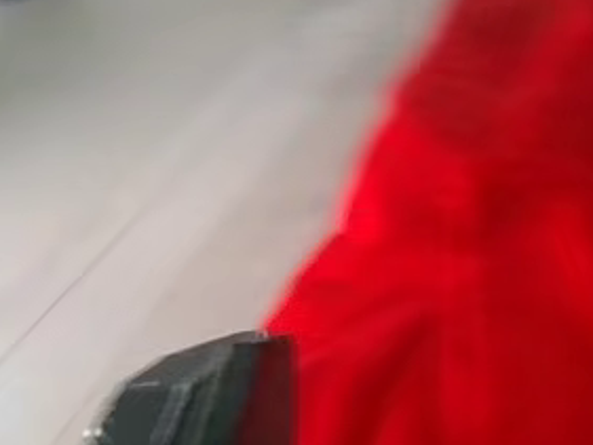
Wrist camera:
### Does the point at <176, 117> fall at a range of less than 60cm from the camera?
yes

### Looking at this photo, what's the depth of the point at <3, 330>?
23cm

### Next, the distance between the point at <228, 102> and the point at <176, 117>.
2cm

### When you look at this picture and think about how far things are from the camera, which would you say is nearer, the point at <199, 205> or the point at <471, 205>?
the point at <471, 205>

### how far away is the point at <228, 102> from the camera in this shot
34cm

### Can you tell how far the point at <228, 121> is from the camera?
32cm

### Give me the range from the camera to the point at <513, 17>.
30cm

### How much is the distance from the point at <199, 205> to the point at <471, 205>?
9cm

